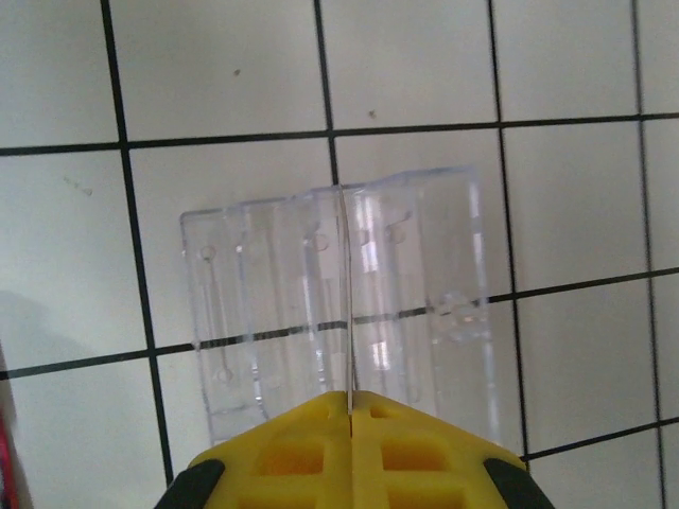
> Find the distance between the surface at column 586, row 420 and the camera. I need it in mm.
About 260 mm from the camera.
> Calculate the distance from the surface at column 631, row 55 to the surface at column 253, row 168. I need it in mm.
That's roughly 243 mm.
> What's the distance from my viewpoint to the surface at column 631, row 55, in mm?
Roughly 257 mm.
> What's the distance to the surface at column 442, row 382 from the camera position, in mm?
That's 236 mm.
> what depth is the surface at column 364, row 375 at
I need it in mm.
Approximately 225 mm.
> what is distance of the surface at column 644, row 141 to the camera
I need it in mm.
Looks like 261 mm.
